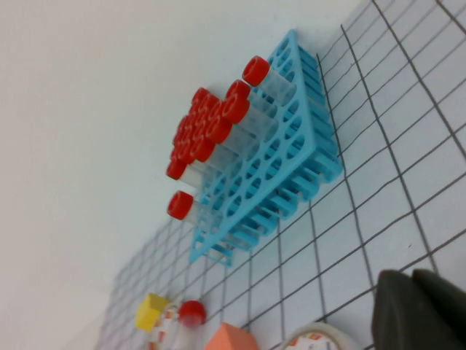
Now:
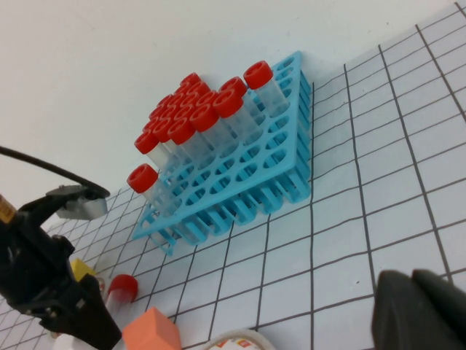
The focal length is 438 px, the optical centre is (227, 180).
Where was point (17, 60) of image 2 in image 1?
[43, 130]
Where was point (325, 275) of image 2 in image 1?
[376, 247]
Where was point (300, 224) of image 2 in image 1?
[340, 202]
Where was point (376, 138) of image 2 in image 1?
[391, 91]
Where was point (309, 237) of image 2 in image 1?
[352, 212]
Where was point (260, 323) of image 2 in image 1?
[327, 312]
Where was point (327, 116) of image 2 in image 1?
[338, 83]
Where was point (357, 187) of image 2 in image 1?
[386, 148]
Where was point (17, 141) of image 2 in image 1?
[68, 201]
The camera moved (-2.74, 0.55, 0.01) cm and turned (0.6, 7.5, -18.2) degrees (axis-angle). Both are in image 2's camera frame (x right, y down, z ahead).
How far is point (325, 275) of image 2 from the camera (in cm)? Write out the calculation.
Same point in image 1: (376, 247)
Lens distortion: small
With the camera's turn undone = (376, 247) rotated by (-0.6, -7.5, 18.2) degrees = (288, 283)
Shift in x = 288 - 325 = -37 px
Pixels from centre = 288 - 227 = 61 px
Depth = (focal length * move right - pixels from centre * move ahead) / shift = (438 * (-2.74) - 61 * 0.01) / (-37) = (-1200.12 - 0.61) / (-37) = -1200.73 / (-37) = 32.5 cm
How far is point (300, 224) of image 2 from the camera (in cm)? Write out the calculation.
Same point in image 1: (340, 202)
Lens distortion: small
With the camera's turn undone = (340, 202) rotated by (-0.6, -7.5, 18.2) degrees = (269, 231)
Shift in x = 269 - 300 = -31 px
Pixels from centre = 269 - 227 = 42 px
Depth = (focal length * move right - pixels from centre * move ahead) / shift = (438 * (-2.74) - 42 * 0.01) / (-31) = (-1200.12 - 0.42) / (-31) = -1200.54 / (-31) = 38.7 cm
